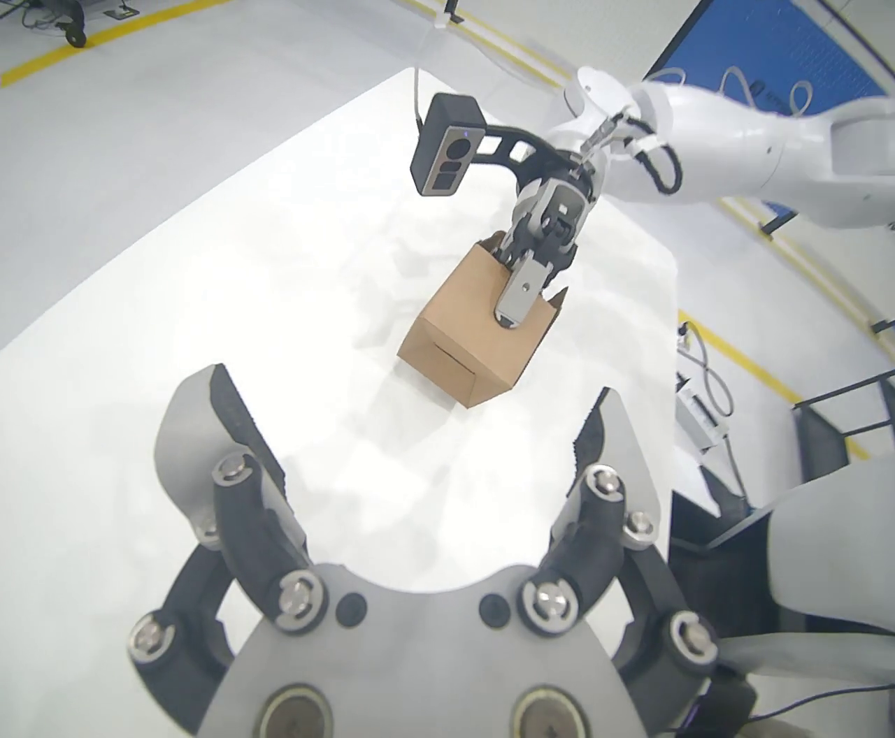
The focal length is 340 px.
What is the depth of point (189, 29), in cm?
135.9
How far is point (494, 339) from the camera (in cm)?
23.9
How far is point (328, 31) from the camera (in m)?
1.684
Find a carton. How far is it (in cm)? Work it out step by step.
Location: (461, 334)
Endpoints: (440, 286), (531, 356)
Apparent size = √((531 − 440)² + (356 − 286)²) = 115 px
Actual size ≈ 8.3 cm
Depth = focal length × actual size ÷ apparent size = 340 × 8.3 ÷ 115 = 24.5 cm
